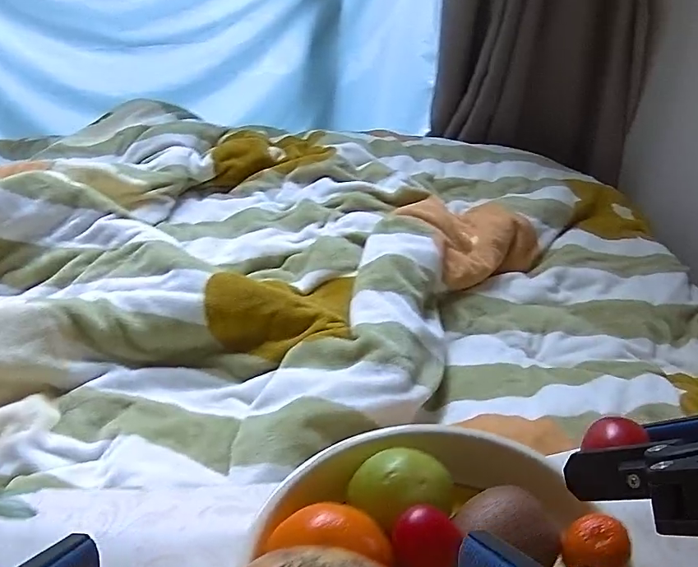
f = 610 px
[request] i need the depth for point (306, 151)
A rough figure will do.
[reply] Close to 111 cm.
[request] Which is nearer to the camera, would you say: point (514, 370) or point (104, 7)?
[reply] Point (514, 370), by the look of it.
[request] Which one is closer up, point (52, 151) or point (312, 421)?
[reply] That would be point (312, 421).
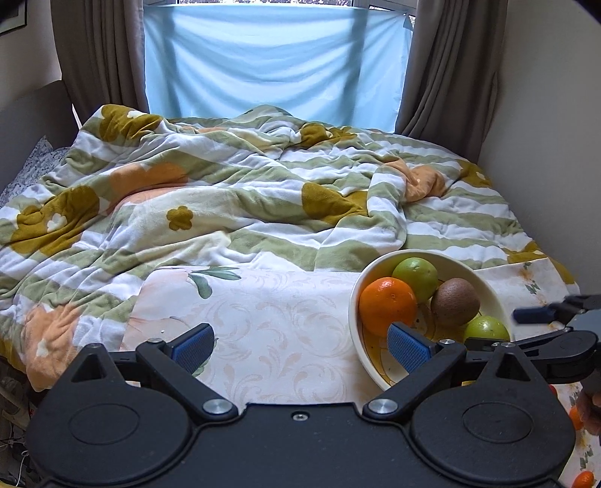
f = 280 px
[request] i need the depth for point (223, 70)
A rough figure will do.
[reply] Close to 107 cm.
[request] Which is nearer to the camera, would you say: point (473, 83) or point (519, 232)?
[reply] Point (519, 232), by the look of it.
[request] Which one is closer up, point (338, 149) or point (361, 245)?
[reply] That would be point (361, 245).
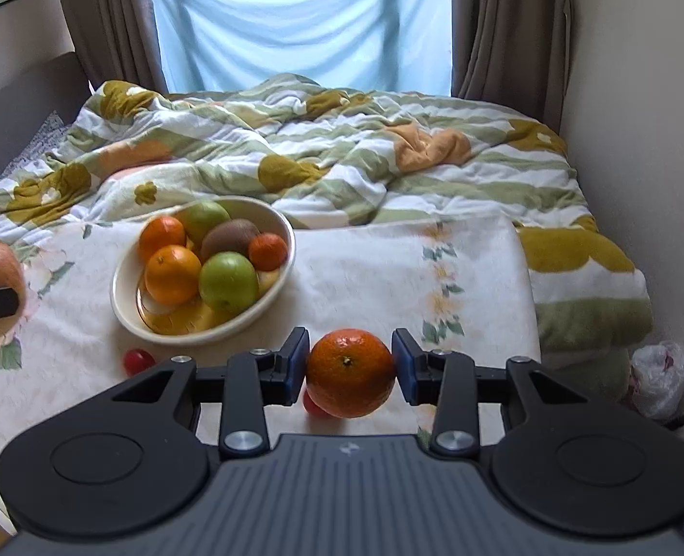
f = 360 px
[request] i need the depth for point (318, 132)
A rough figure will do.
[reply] Close to 95 cm.
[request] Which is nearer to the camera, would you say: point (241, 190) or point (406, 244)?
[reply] Point (406, 244), by the look of it.
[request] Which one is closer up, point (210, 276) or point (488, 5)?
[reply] That would be point (210, 276).
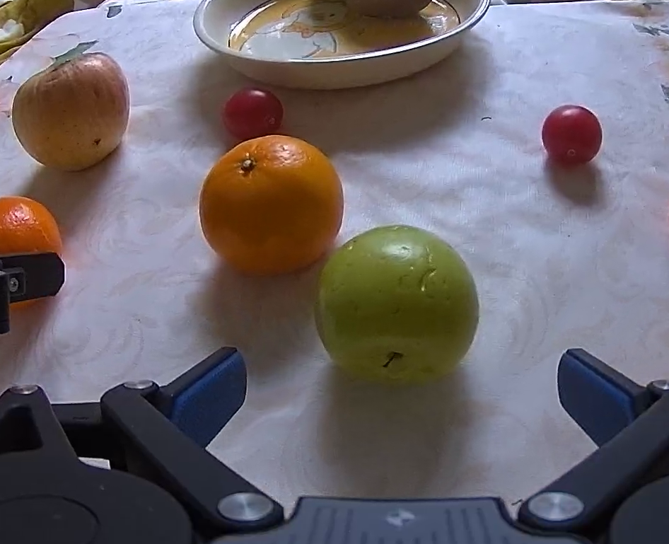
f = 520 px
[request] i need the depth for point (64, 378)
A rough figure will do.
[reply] Close to 20 cm.
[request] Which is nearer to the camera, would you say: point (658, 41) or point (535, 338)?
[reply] Point (535, 338), by the look of it.
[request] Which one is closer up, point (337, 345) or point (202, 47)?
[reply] That would be point (337, 345).
